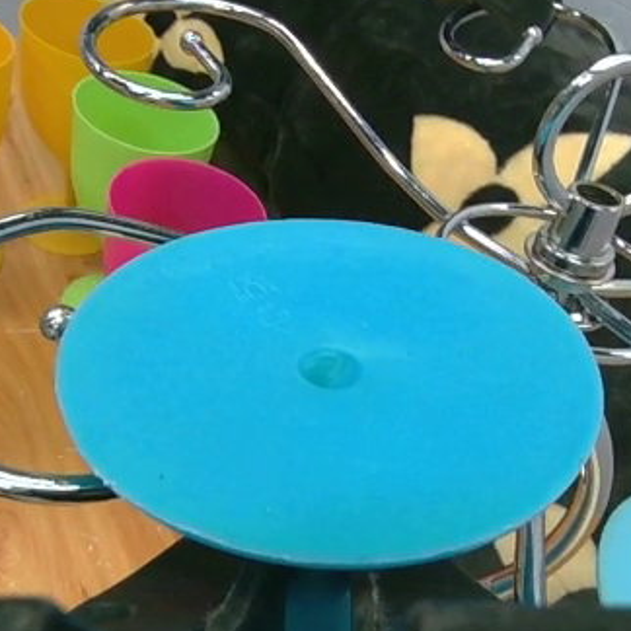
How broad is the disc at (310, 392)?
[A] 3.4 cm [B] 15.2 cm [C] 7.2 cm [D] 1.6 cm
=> [C] 7.2 cm
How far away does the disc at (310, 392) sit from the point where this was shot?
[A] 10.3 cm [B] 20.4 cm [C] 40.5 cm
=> [A] 10.3 cm
